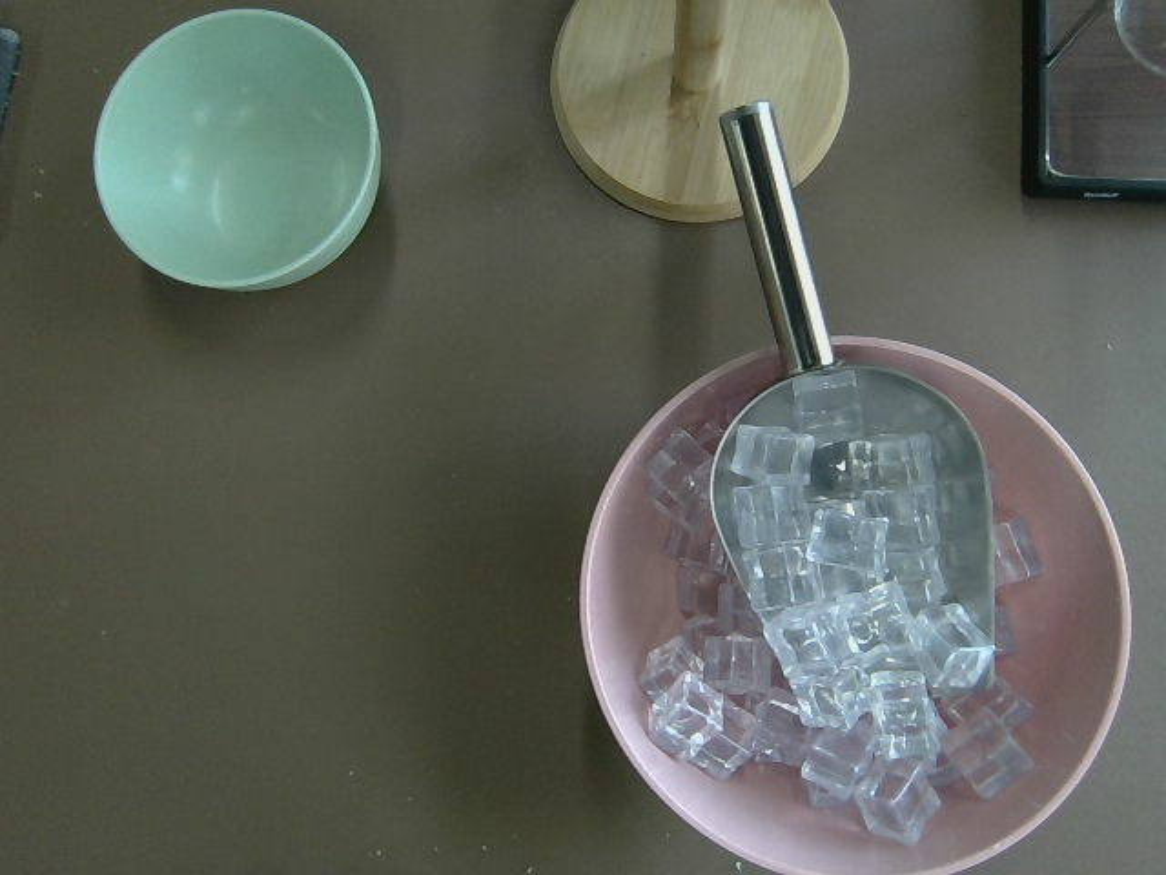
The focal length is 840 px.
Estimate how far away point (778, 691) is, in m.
0.341
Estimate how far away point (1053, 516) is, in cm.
33.1
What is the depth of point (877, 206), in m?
0.422
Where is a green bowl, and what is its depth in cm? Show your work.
Position in the image: (237, 150)
Edge pixels: (94, 174), (377, 127)
Size in pixels = sqrt((377 - 94)**2 + (174 - 127)**2) = 287 px
Actual size ~ 13.5 cm
Depth = focal length * actual size / size in pixels = 840 * 13.5 / 287 = 39.5 cm
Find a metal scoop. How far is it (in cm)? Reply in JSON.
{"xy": [900, 405], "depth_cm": 31.6}
